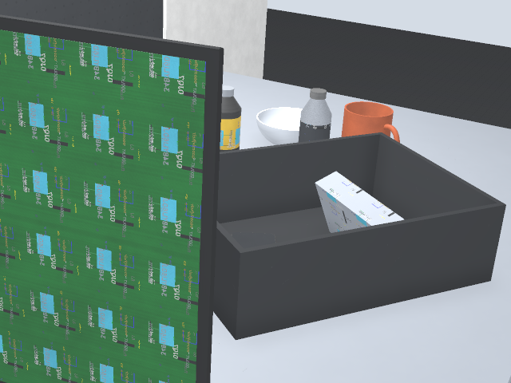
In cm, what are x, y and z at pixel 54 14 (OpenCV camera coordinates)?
(-43.3, -38.1, 173.6)

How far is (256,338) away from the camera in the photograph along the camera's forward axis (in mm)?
981

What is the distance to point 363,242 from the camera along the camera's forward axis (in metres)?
1.007

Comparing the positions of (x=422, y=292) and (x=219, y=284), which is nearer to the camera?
(x=219, y=284)

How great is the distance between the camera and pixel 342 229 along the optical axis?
1193 millimetres

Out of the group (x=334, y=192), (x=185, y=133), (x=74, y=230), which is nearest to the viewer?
(x=185, y=133)

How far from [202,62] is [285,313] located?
52.8 centimetres

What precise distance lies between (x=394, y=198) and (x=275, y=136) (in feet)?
1.044

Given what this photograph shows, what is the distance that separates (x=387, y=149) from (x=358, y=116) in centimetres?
15.4

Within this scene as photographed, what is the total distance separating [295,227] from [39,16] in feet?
2.624

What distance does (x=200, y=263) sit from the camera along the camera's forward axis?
0.589m

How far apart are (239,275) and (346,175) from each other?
17.54 inches

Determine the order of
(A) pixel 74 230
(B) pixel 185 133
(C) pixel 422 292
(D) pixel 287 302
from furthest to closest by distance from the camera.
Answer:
1. (C) pixel 422 292
2. (D) pixel 287 302
3. (A) pixel 74 230
4. (B) pixel 185 133

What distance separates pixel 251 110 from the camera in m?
1.786

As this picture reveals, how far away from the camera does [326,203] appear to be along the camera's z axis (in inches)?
47.19

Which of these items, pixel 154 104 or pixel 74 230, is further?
pixel 74 230

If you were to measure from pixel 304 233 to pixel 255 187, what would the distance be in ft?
0.345

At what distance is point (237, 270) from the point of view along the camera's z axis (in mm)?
942

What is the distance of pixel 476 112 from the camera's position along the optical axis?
402.7 cm

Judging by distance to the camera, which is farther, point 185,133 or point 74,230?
point 74,230

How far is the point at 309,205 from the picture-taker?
1321mm

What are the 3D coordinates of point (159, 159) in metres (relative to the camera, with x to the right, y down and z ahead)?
(-0.068, -0.022, 0.568)

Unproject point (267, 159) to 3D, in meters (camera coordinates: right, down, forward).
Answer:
(0.018, -0.049, 1.249)
